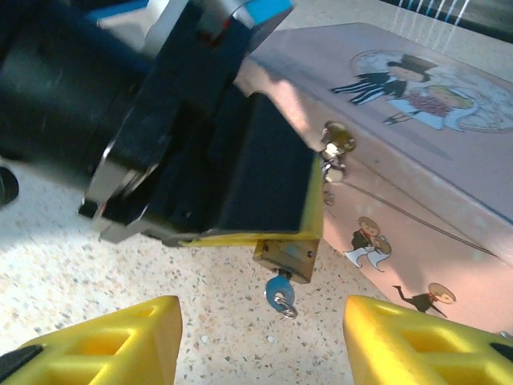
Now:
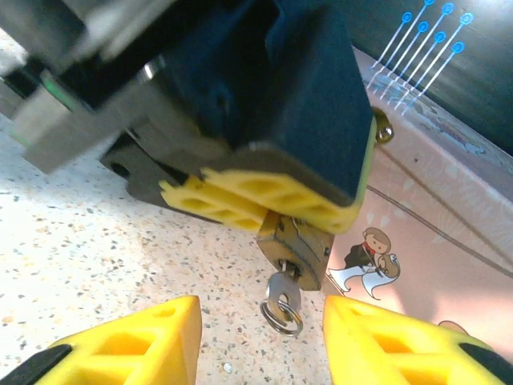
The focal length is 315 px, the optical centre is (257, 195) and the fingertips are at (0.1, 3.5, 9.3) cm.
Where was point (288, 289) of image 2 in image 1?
[282, 287]
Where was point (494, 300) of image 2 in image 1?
[461, 263]
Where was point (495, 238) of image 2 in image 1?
[447, 216]
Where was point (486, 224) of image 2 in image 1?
[439, 206]
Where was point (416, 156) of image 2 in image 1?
[375, 158]
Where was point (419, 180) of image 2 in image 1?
[383, 177]
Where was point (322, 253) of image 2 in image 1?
[306, 256]
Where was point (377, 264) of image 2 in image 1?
[374, 244]
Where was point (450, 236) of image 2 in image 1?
[417, 217]
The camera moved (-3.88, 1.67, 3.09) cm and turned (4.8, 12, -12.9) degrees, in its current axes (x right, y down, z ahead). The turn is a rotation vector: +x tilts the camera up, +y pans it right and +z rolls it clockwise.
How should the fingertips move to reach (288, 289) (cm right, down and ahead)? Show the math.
Match in image 1: (282, 287)
Lens distortion: small
Corrected for the turn = (282, 287) rotated by (-4.8, -12, 12.9) degrees = (191, 314)
Shift in x = 191 - 288 = -97 px
Pixels from centre = 191 - 257 = -66 px
Depth = (focal length · move right - pixels from centre · move ahead) / shift = (315 · (-3.88) - (-66) · 3.09) / (-97) = (-1222.2 - (-203.94)) / (-97) = -1018.26 / (-97) = 10.5 cm
Right of the camera = (x - centre x) · depth / focal length = (288 - 257) · 10.5 / 315 = 1.0 cm
Down from the camera = (y - centre y) · depth / focal length = (289 - 195) · 10.5 / 315 = 3.1 cm
From the fingertips = (right, down, depth) - fingertips = (1.0, 3.1, 10.5) - (0.1, 3.5, 9.3) = (0.9, -0.4, 1.2) cm
If I closed now, would that point be between the fingertips? maybe
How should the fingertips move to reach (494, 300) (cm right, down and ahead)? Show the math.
Match in image 1: (461, 263)
Lens distortion: small
Corrected for the turn = (461, 263) rotated by (-4.8, -12, 12.9) degrees = (361, 317)
Shift in x = 361 - 494 = -133 px
Pixels from centre = 361 - 257 = 104 px
Depth = (focal length · move right - pixels from centre · move ahead) / shift = (315 · (-3.88) - 104 · 3.09) / (-133) = (-1222.2 - 321.36) / (-133) = -1543.56 / (-133) = 11.6 cm
Right of the camera = (x - centre x) · depth / focal length = (494 - 257) · 11.6 / 315 = 8.7 cm
Down from the camera = (y - centre y) · depth / focal length = (300 - 195) · 11.6 / 315 = 3.9 cm
From the fingertips = (right, down, depth) - fingertips = (8.7, 3.9, 11.6) - (0.1, 3.5, 9.3) = (8.6, 0.4, 2.3) cm
If I closed now, would that point be between the fingertips? no
